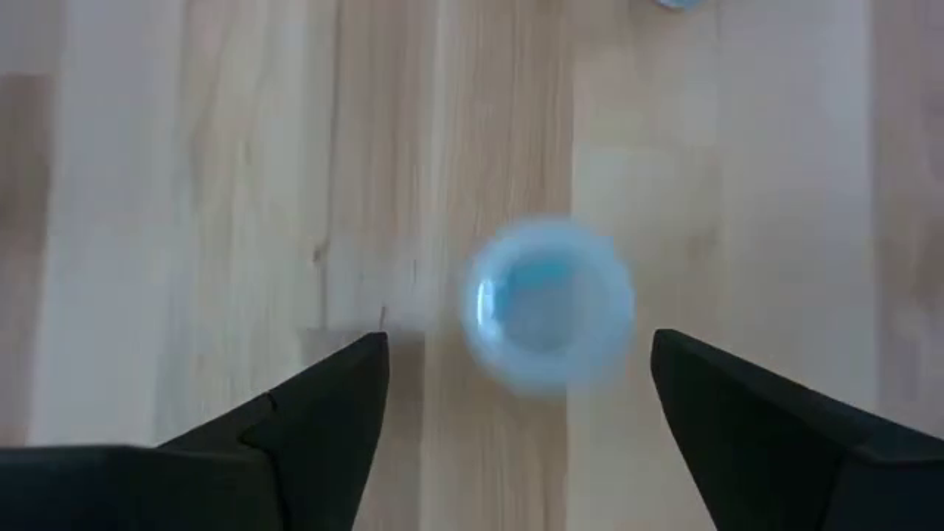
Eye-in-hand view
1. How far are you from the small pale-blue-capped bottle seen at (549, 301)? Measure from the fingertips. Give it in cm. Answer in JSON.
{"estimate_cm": 3.8}
